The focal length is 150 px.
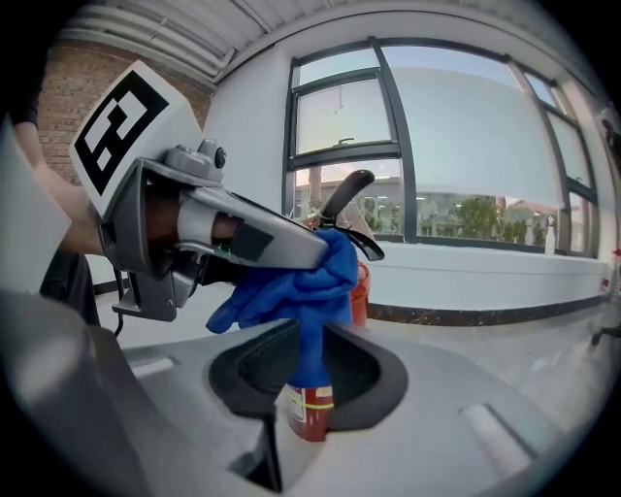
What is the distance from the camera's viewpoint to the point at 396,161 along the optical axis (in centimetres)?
87.1

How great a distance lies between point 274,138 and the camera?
1068 mm

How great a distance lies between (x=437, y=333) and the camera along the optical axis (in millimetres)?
504

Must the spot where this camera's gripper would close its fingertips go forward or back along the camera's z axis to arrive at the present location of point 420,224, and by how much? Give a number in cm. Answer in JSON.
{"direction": "forward", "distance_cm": 72.4}

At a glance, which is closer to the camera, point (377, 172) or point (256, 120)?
point (377, 172)

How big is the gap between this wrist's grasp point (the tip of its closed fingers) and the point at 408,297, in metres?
0.721

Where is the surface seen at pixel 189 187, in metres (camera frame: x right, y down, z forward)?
(-0.074, -0.037, 0.070)

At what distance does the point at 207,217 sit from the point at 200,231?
11 mm

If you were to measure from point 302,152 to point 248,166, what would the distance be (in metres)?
0.483

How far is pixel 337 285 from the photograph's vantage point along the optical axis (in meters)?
0.112

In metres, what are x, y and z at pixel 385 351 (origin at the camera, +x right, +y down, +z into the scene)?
(0.027, 0.038, 0.045)

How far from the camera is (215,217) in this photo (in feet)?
0.280

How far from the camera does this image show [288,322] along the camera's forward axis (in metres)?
0.080

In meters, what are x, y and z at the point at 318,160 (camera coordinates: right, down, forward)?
(0.051, -0.686, 1.037)

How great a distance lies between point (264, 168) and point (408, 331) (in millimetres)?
1473

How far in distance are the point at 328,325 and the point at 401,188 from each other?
1.070 meters

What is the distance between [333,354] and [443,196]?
45.95 inches

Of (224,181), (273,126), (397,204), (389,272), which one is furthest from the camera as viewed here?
(224,181)

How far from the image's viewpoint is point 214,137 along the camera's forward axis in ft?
4.070

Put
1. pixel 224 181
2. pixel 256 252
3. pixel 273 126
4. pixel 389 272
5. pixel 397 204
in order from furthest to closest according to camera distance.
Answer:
pixel 224 181, pixel 273 126, pixel 397 204, pixel 389 272, pixel 256 252

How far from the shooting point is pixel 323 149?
1.008 m

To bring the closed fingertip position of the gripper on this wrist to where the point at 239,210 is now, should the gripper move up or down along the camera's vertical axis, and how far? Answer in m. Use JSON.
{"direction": "up", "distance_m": 0.078}

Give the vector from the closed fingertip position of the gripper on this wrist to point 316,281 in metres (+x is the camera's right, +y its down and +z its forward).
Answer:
(0.011, -0.029, 0.004)

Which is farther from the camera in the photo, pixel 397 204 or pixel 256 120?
pixel 256 120

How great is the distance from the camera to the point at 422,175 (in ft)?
2.547

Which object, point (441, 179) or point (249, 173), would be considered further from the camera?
point (249, 173)

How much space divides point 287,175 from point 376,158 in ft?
2.340
